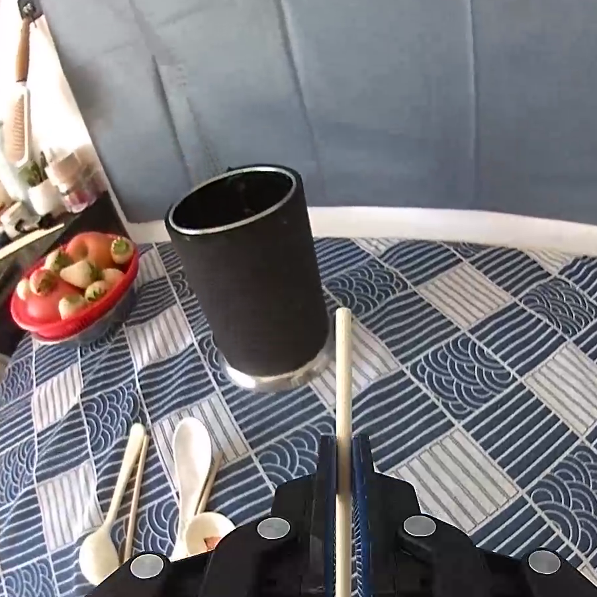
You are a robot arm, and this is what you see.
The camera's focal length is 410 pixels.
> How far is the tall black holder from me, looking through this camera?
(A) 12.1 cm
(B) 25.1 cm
(B)
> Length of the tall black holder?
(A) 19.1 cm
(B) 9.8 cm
(A)
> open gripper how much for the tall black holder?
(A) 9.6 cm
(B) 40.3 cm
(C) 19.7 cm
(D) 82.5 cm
(A)
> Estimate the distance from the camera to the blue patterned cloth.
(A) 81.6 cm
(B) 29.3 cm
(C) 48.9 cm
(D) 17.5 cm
(B)
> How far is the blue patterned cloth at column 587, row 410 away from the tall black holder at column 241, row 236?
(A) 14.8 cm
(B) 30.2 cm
(B)
